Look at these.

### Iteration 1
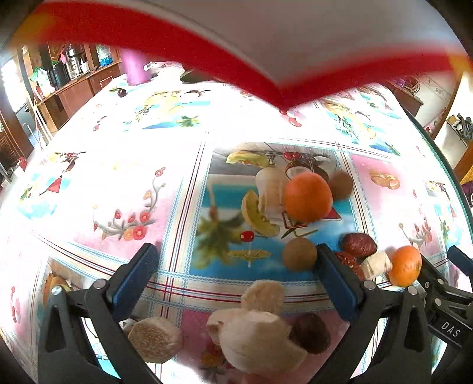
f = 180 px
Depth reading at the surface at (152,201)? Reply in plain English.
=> Roughly 13.4 cm from the viewpoint.

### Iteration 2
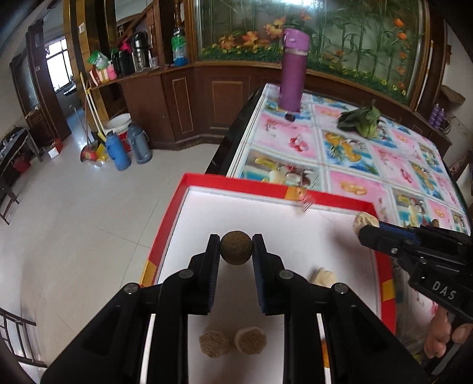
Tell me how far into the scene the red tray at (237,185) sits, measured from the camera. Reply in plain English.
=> 21.7 cm from the camera.
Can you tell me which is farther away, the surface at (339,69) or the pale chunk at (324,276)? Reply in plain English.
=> The farther one is the surface at (339,69).
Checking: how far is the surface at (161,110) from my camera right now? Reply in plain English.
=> That's 120.8 cm.
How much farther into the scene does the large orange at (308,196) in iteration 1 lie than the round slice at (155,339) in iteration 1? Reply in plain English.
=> My estimate is 4.7 cm.
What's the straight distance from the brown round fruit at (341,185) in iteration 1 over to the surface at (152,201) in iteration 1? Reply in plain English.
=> I get 15.4 cm.
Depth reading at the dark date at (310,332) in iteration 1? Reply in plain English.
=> Depth: 7.1 cm.
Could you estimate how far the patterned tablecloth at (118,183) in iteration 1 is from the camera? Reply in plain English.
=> It's 14.4 cm away.
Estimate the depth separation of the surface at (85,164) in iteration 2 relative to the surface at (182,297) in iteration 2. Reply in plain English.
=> About 142.0 cm further away.
